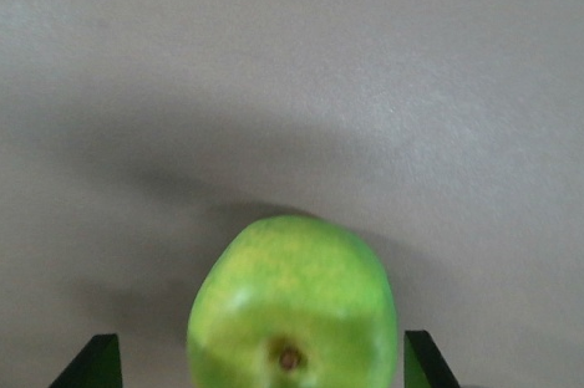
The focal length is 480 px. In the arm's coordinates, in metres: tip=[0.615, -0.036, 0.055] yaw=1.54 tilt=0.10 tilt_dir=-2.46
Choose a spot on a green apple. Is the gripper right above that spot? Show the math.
Green apple: pixel (293, 335)
Where the gripper would land: (262, 341)
Error right in the image ≈ 0.011 m
Error up in the image ≈ 0.004 m
Image right, in the arm's axes = (cos(yaw), sin(yaw)) = (cos(1.54), sin(1.54)) = (0.031, 1.000)
Image up, in the arm's axes = (-sin(yaw), cos(yaw)) = (-1.000, 0.031)
Move = error right × image right + error up × image up = 0.011 × (0.031, 1.000) + 0.004 × (-1.000, 0.031) = (-0.004, 0.011) m
Goal = tip + move = (0.615, -0.036) + (-0.004, 0.011) = (0.611, -0.025) m
Length of the move = √((-0.004)² + 0.011²) = 0.012 m
Lined up (within 0.02 m)? 0.012 < 0.02, so yes
